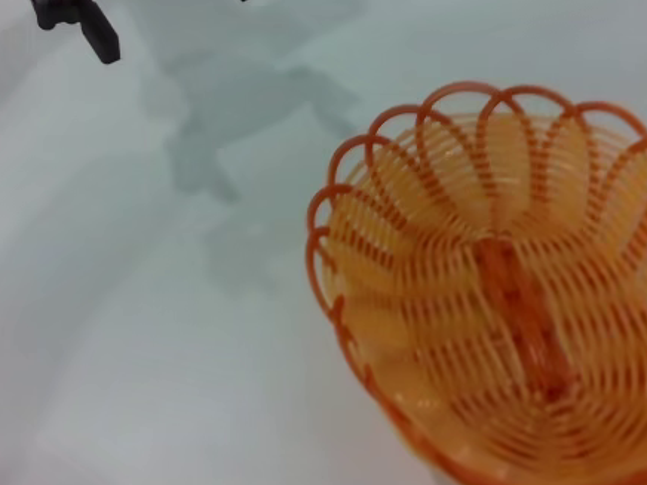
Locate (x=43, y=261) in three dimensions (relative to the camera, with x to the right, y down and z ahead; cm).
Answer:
(-13.0, 0.9, 42.2)

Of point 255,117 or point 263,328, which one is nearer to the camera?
point 263,328

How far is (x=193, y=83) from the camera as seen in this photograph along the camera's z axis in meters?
0.51

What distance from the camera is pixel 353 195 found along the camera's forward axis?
0.34 m

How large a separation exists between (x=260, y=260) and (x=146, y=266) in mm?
53

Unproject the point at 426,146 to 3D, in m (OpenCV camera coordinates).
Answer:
(0.041, -0.038, 0.355)

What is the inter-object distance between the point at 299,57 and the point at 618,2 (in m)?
0.18

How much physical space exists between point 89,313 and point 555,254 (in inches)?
7.80

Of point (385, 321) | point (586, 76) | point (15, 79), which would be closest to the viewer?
point (385, 321)

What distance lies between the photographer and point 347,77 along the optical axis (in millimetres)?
489

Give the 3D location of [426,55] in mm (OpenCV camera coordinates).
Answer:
(57, -103, 491)

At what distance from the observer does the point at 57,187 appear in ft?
1.52

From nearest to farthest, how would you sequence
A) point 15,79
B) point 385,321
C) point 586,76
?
point 385,321 < point 586,76 < point 15,79

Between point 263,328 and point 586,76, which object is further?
point 586,76

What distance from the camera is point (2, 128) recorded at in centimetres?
51.2

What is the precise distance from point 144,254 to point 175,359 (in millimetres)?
69

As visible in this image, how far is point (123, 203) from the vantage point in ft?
1.45

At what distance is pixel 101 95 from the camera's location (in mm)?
519

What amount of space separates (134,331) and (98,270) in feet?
0.15

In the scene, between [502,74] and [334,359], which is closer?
[334,359]

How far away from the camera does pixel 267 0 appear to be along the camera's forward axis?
567 millimetres

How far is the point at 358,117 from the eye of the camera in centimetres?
46.1

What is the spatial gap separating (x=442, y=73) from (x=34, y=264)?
0.749 ft
